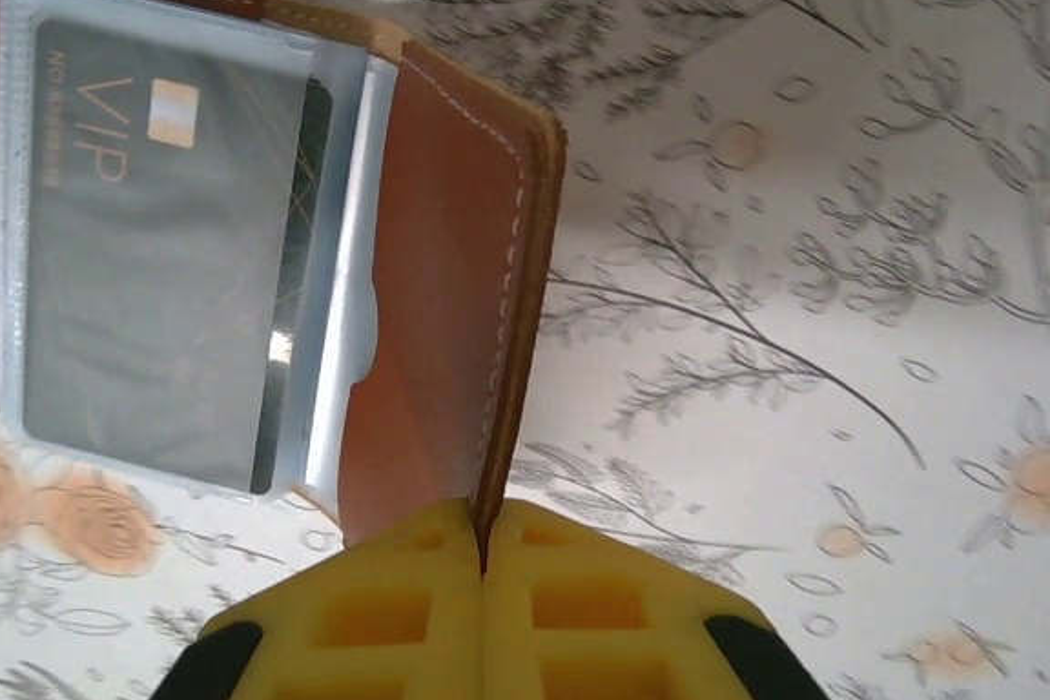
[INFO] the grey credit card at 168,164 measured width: 5.5 centimeters
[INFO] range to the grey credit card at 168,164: 13.2 centimeters
